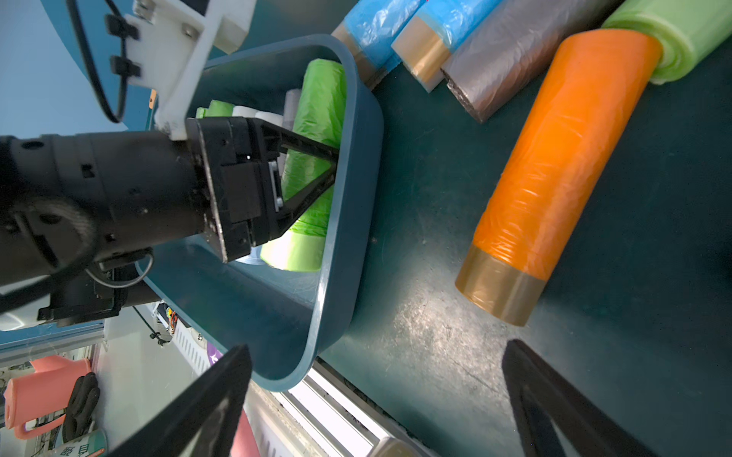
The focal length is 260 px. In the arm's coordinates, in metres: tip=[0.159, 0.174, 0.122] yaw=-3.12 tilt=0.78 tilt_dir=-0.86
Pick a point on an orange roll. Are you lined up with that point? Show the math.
Orange roll: pixel (562, 170)
Spot straight below the gripper: (455, 307)
Gap right in the picture ≈ 0.066 m
Gap up in the picture ≈ 0.079 m
Picture right, in the arm's axes = (cos(yaw), sin(yaw)) = (cos(-3.12), sin(-3.12)) = (-1.000, -0.022)
Picture up, in the arm's axes = (-sin(yaw), cos(yaw)) = (0.022, -1.000)
Move = gap right × picture right + gap up × picture up = 0.066 × (-1.000, -0.022) + 0.079 × (0.022, -1.000) = (-0.064, -0.080) m
Goal = tip + move = (0.159, 0.174) + (-0.064, -0.080) = (0.095, 0.094) m
Length of the move = √((-0.064)² + (-0.080)²) = 0.102 m
Lined up (within 0.02 m)? 0.102 ≥ 0.02, so no
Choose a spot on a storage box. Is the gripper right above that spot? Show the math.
Storage box: pixel (358, 178)
Spot straight below the gripper: (455, 307)
Gap right in the picture ≈ -0.053 m
Gap up in the picture ≈ 0.088 m
Picture right, in the arm's axes = (cos(yaw), sin(yaw)) = (cos(-3.12), sin(-3.12)) = (-1.000, -0.022)
Picture up, in the arm's axes = (-sin(yaw), cos(yaw)) = (0.022, -1.000)
Move = gap right × picture right + gap up × picture up = -0.053 × (-1.000, -0.022) + 0.088 × (0.022, -1.000) = (0.055, -0.087) m
Goal = tip + move = (0.159, 0.174) + (0.055, -0.087) = (0.214, 0.087) m
Length of the move = √(0.055² + (-0.087)²) = 0.103 m
Lined up (within 0.02 m)? 0.103 ≥ 0.02, so no
